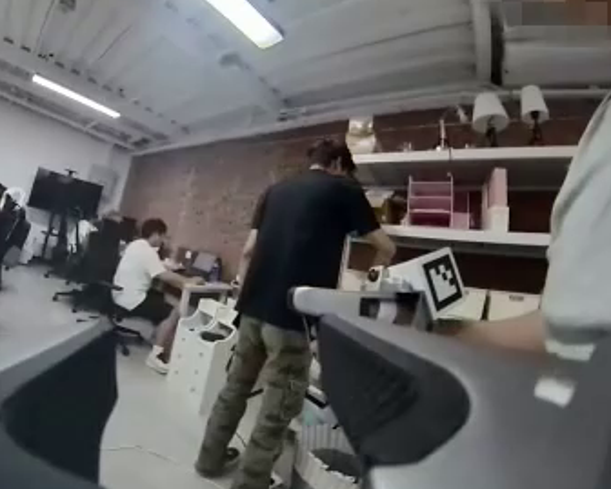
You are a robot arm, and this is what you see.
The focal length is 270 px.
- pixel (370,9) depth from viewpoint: 5 feet
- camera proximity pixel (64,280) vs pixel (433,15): pixel (433,15)
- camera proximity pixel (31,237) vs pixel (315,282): pixel (315,282)
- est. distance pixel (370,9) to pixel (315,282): 6 feet
